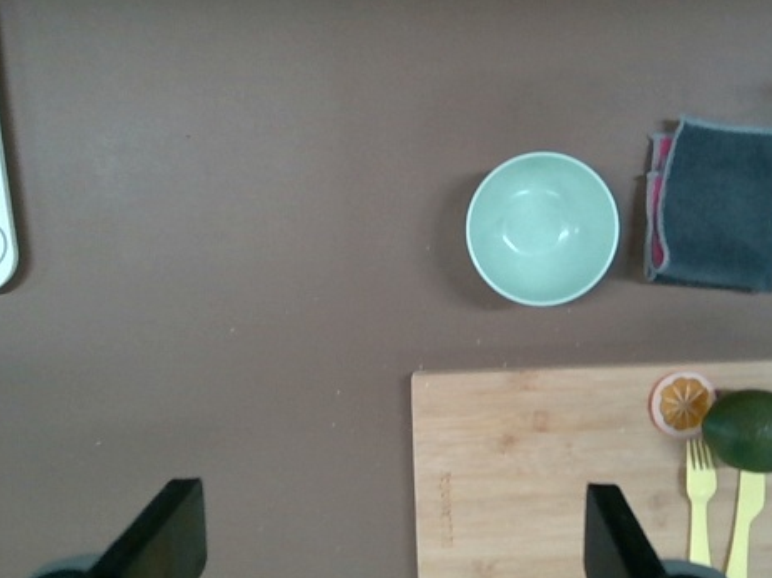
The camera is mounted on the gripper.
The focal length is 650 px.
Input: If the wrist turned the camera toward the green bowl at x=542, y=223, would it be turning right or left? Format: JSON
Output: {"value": "right"}
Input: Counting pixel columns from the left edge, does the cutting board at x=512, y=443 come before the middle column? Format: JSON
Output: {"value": "no"}
